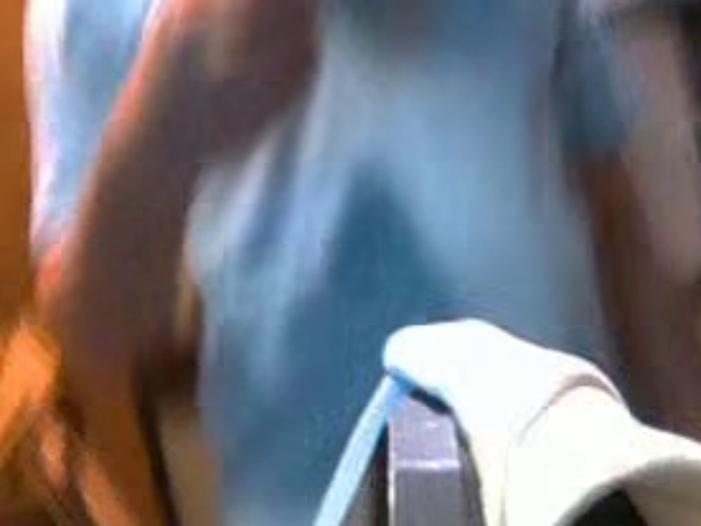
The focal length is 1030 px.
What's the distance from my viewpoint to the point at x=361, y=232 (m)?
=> It's about 0.666 meters away.
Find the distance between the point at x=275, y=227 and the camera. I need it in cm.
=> It's 67.5 centimeters away.
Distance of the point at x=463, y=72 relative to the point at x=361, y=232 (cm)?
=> About 12.6 centimeters.
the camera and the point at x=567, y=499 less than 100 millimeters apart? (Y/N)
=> Y
